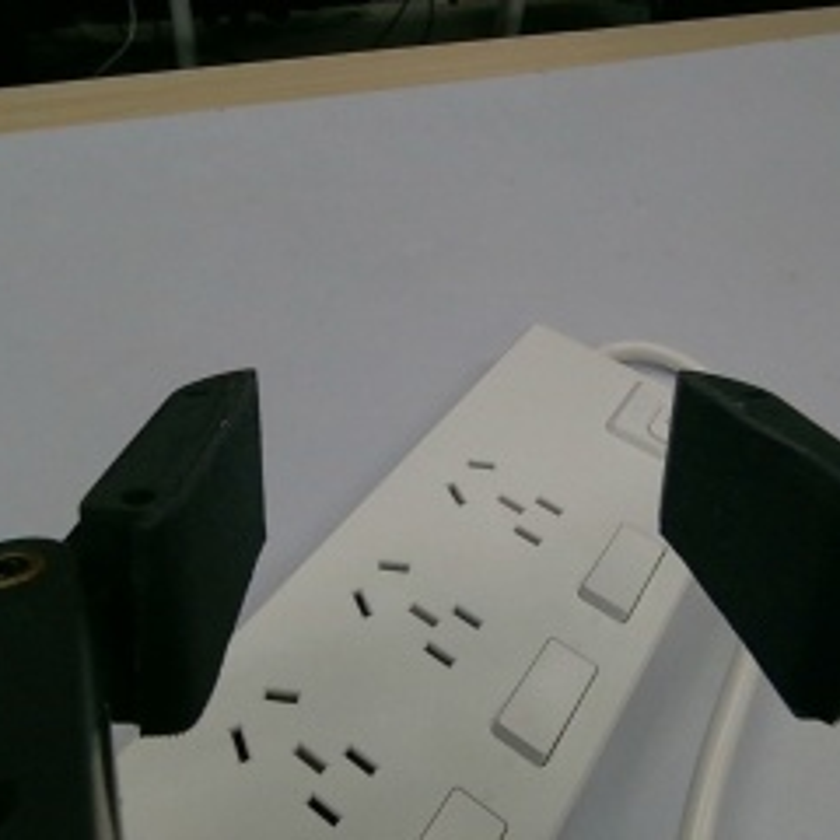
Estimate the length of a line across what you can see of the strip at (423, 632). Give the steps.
Physical size ≈ 8.6 cm
Edges: (327, 542), (582, 781)
Size in the image = √((582 − 327)² + (781 − 542)²) = 349 px
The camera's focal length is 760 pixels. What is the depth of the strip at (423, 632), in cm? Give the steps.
Distance = focal length × physical size / size in the image = 760 × 8.6 / 349 = 18.7 cm
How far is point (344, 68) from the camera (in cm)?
48.9
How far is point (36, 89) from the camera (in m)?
0.451
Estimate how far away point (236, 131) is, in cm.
40.0
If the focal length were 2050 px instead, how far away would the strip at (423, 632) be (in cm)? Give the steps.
Distance = focal length × physical size / size in the image = 2050 × 8.6 / 349 = 50.5 cm
